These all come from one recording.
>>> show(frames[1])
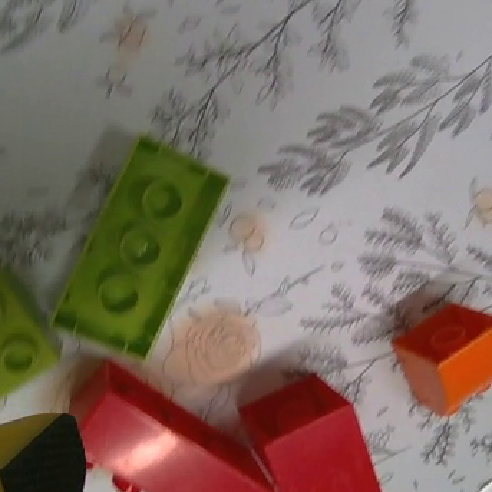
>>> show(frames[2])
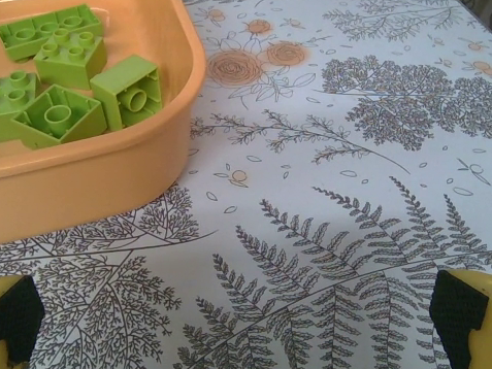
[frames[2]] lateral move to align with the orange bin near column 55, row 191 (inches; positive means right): -2.7
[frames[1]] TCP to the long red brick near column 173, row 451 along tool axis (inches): 1.8
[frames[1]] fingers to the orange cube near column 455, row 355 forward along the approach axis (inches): 3.2
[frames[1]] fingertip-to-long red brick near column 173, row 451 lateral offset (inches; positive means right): -1.3
